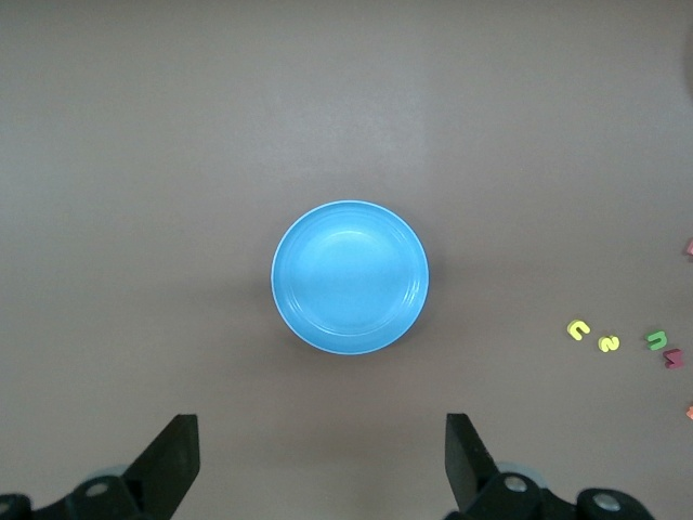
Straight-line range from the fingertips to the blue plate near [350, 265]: 38.4 cm.
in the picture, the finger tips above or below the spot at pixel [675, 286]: Below.
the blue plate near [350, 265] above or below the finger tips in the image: Above.
